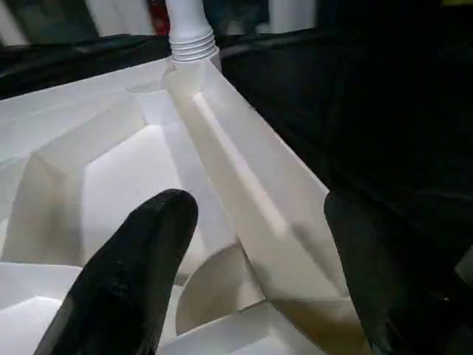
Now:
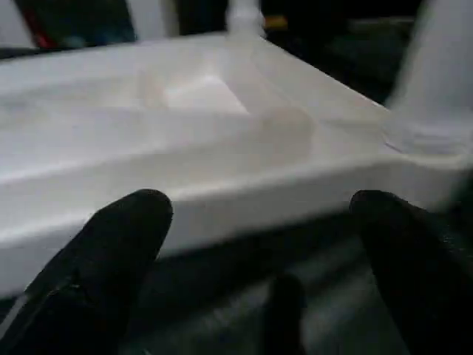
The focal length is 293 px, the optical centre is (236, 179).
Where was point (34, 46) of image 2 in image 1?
[151, 31]
